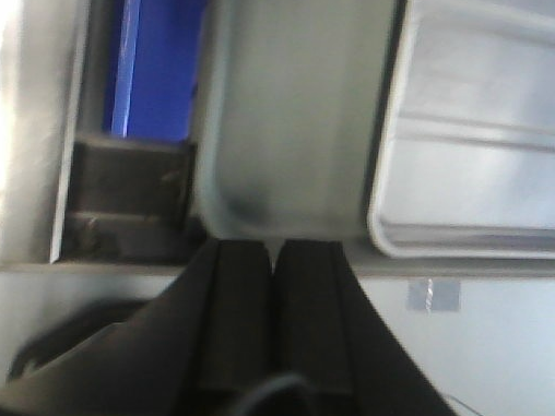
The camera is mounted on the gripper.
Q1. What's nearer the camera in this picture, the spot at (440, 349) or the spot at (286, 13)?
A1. The spot at (286, 13).

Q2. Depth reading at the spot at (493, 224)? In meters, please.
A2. ~0.239 meters.

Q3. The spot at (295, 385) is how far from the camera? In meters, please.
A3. ~0.074 meters.

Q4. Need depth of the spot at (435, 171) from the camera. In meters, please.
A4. ~0.226 meters.

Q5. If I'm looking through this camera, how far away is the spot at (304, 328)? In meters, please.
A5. ~0.086 meters.

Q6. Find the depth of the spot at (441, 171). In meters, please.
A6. ~0.227 meters.

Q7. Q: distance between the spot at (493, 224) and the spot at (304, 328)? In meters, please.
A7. ~0.177 meters.

